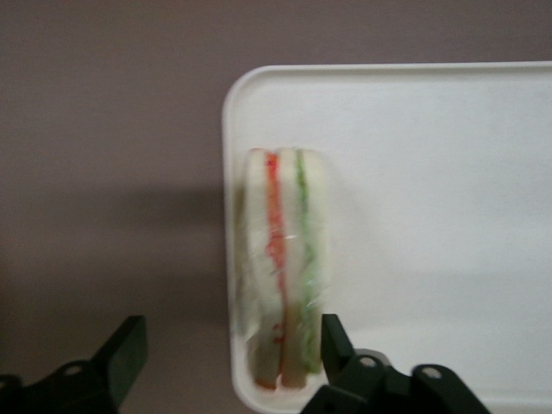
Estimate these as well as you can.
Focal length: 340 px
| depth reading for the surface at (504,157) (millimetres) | 240 |
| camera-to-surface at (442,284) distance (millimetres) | 257 |
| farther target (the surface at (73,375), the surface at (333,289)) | surface at (333,289) |
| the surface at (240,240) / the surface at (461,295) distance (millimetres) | 176 |
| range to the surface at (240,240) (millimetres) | 256 |
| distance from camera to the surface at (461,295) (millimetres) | 258 |
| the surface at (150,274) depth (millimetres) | 269 |
